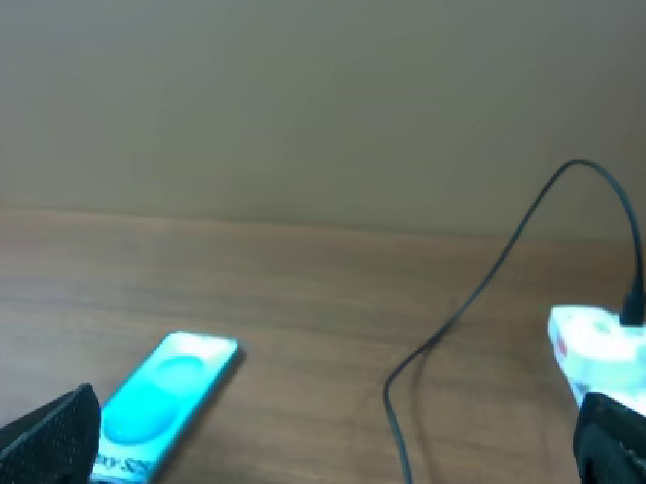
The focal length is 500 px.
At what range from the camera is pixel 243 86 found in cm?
60.9

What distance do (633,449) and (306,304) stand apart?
422mm

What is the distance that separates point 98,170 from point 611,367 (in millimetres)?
671

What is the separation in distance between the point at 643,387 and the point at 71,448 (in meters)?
0.361

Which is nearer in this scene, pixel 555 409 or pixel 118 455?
pixel 118 455

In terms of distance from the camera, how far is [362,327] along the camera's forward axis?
0.453m

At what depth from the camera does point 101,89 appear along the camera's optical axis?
2.156 ft

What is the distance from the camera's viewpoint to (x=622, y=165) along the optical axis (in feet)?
1.798

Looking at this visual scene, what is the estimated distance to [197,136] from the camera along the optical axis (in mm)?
655

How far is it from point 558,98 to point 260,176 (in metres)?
0.370

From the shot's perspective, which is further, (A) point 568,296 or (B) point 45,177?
(B) point 45,177

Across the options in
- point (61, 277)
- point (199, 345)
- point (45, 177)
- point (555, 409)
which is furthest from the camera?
point (45, 177)

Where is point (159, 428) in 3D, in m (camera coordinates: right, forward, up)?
(-0.112, 0.344, -0.128)

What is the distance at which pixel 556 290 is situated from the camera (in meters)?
0.497

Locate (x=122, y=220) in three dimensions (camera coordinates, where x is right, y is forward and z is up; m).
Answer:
(-0.284, 0.713, 0.031)

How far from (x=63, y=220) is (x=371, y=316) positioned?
0.501 m

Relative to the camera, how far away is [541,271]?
53.5 cm

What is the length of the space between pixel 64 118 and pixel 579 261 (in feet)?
2.260

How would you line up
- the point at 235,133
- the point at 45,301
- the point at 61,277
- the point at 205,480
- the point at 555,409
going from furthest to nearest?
the point at 235,133 → the point at 61,277 → the point at 45,301 → the point at 555,409 → the point at 205,480

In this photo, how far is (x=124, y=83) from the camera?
0.645m

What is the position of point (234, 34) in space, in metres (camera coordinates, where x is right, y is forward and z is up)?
(-0.104, 0.585, 0.246)

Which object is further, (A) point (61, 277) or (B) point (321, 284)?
(A) point (61, 277)

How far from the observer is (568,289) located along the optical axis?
0.500m
